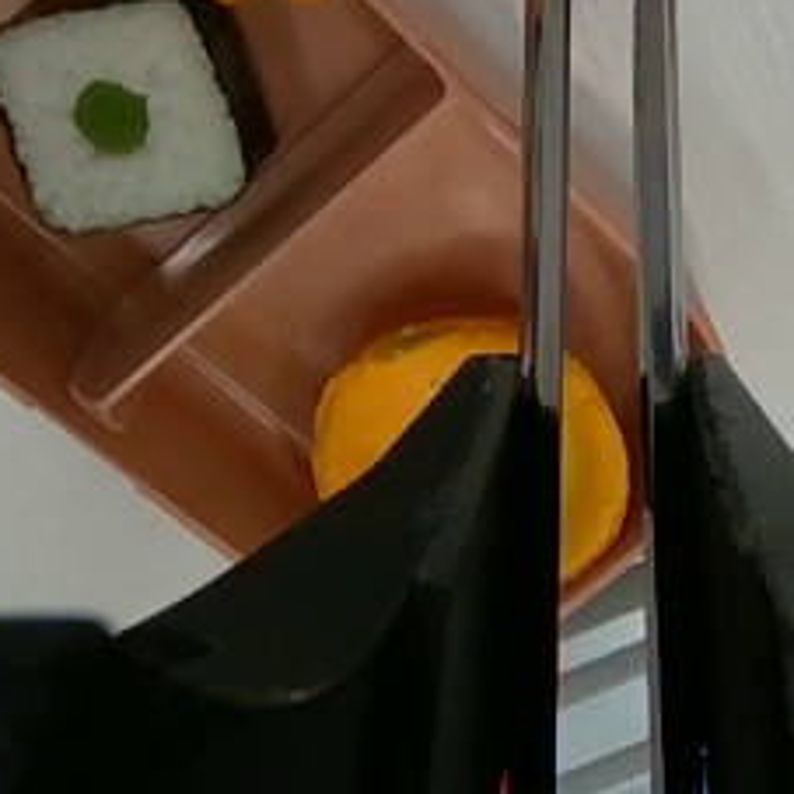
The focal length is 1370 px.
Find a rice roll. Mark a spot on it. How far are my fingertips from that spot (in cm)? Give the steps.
Where the fingertips would meet: at (596, 388), depth ≈ 14.9 cm
Rice roll: at (131, 106), depth ≈ 24.6 cm
Ahead = object depth - fingertip depth = 24.6 - 14.9 = 9.7 cm
Right of the fingertips ≈ -8.3 cm
Down from the fingertips ≈ -3.8 cm
Total distance = √(ahead² + right² + down²) = √(9.7² + (-8.3)² + (-3.8)²) = 13.3 cm
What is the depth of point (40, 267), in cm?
27.5
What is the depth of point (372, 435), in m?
0.28
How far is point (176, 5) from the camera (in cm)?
23.9
